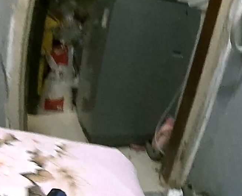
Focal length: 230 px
[request] I'd like the distance from the camera to point (68, 152). Roughly is fine.
[reply] Roughly 320 millimetres.
[request] I need the depth offset of point (62, 86) relative to point (196, 104), please. Roughly is fine.
[reply] Roughly 699 millimetres.
[request] what's the real distance point (68, 152) to point (55, 159)
Roughly is fine.
[reply] Roughly 29 millimetres.
